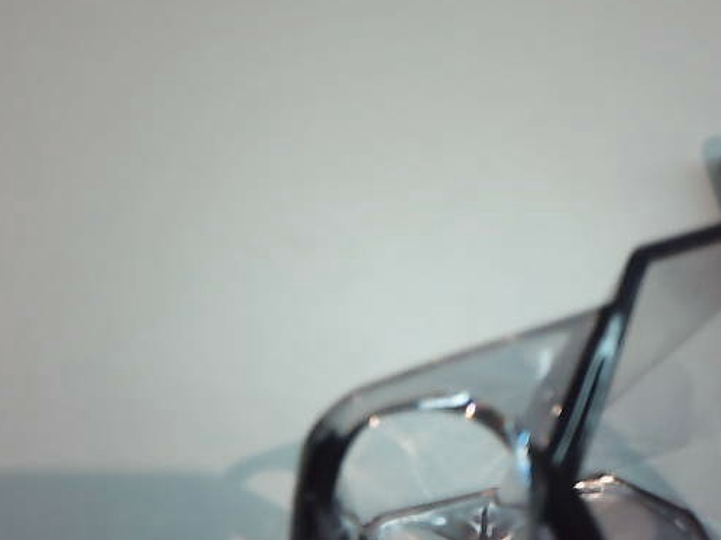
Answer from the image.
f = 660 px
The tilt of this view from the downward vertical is 33°.
